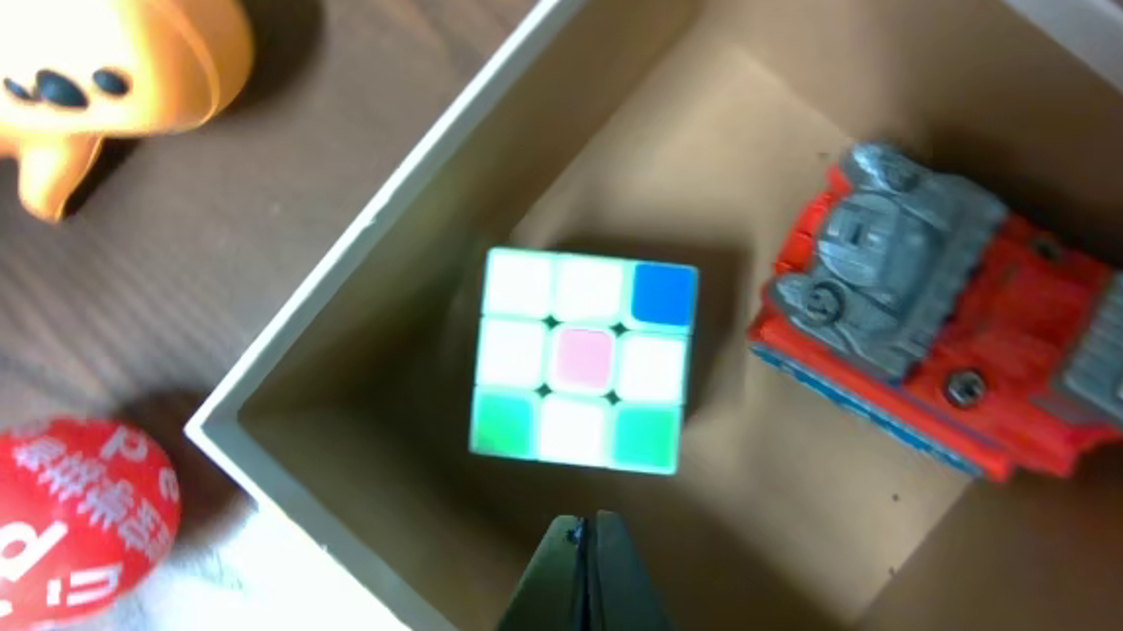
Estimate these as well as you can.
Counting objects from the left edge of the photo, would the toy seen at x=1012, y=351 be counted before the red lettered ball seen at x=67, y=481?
no
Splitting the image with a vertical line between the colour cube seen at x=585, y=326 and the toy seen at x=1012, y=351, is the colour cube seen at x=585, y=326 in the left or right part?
left
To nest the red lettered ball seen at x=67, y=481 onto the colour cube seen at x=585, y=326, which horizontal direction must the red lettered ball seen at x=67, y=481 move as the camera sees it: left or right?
right
